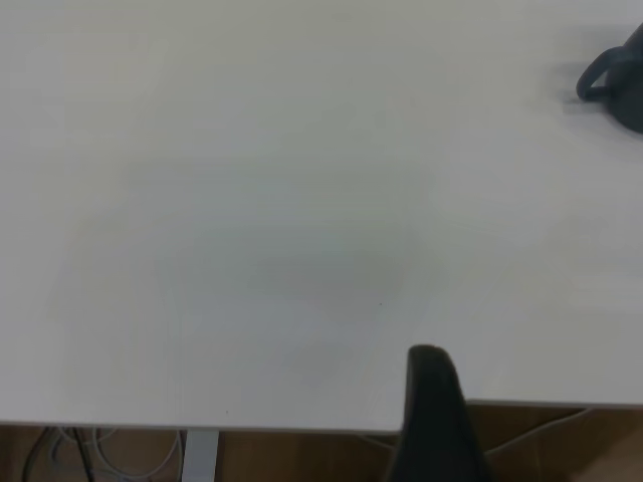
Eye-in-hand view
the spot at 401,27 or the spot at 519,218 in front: the spot at 519,218
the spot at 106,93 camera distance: 57.5 cm
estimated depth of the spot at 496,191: 53.9 cm
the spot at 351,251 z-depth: 51.3 cm
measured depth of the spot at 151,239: 51.4 cm
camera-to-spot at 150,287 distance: 49.7 cm
